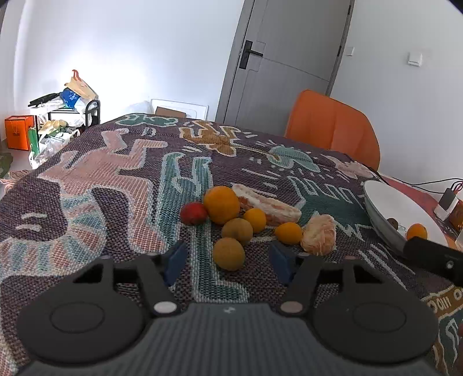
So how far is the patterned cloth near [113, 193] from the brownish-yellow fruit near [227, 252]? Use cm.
13.5 cm
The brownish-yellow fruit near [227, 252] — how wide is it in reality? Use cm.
2.4 cm
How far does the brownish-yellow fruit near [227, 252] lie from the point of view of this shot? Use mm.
157 mm
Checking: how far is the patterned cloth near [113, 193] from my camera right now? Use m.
0.203 m
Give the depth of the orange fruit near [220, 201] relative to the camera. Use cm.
19.7 cm
